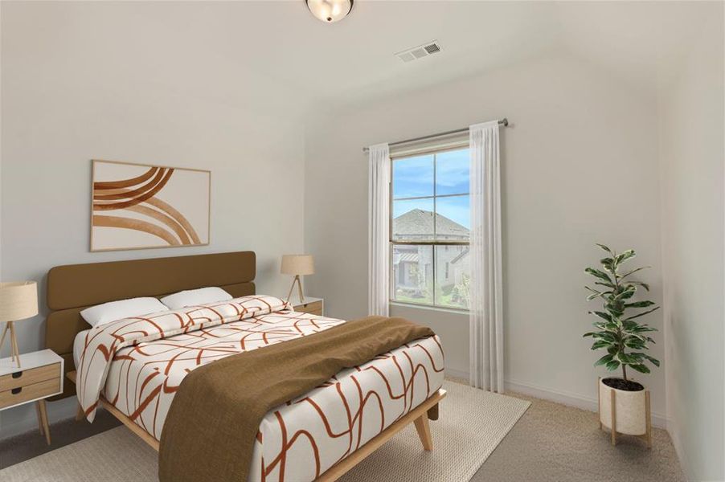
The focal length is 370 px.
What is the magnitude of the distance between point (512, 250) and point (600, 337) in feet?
3.27

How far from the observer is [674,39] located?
1.98m

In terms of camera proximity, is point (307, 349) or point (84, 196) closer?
point (307, 349)

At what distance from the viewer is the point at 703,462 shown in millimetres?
1800

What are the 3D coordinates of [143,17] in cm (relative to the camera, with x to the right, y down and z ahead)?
(-150, -154, 257)

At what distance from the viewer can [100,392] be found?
2.35 metres

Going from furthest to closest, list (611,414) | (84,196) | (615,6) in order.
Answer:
(84,196), (611,414), (615,6)

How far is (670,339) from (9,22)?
4.72 metres

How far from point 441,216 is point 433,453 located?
2.15 meters

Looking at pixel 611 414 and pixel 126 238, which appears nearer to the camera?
pixel 611 414

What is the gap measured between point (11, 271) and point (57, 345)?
0.59 meters

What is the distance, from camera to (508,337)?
3246 millimetres

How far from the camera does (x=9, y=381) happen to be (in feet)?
7.09

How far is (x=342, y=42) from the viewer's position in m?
2.94

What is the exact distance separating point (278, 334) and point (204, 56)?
2.33 m

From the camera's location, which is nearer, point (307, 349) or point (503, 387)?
point (307, 349)

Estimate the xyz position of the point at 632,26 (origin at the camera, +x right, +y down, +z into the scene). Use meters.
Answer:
(1.51, -1.20, 2.09)

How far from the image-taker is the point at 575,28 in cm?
254

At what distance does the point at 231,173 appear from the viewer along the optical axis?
3.89 meters

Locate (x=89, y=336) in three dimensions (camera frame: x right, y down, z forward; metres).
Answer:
(-1.83, 0.64, 2.51)

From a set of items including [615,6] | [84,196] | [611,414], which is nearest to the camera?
[615,6]

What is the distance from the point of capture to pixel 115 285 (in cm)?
297

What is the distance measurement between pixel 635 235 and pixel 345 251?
2755mm
